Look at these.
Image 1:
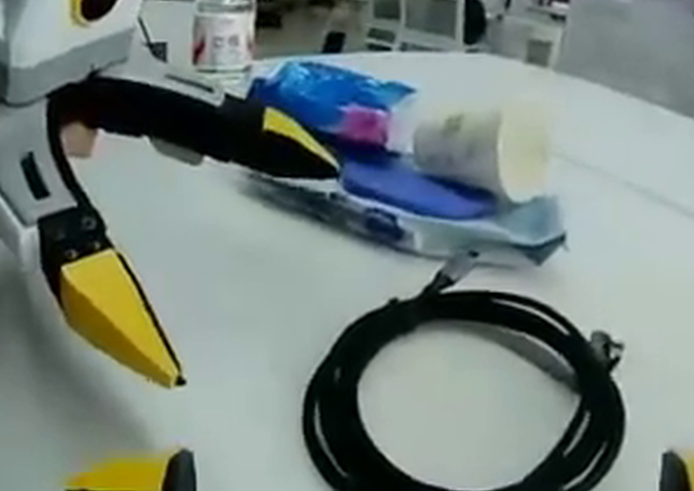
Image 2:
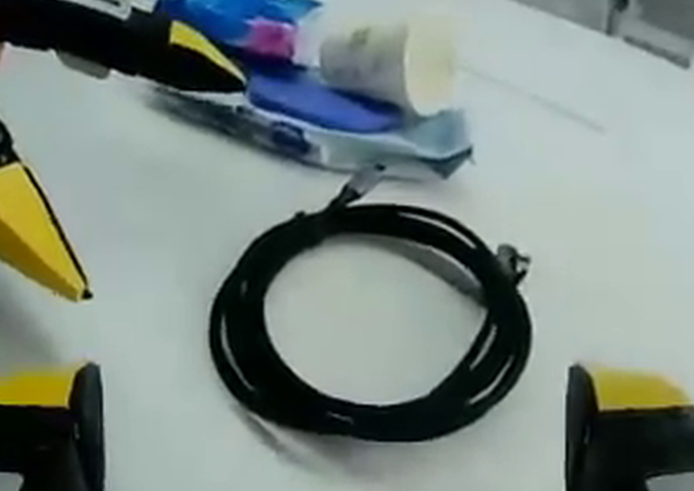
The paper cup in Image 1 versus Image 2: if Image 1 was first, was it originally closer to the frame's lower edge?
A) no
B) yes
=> B
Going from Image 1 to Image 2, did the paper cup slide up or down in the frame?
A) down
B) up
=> B
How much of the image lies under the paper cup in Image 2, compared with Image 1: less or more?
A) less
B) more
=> B
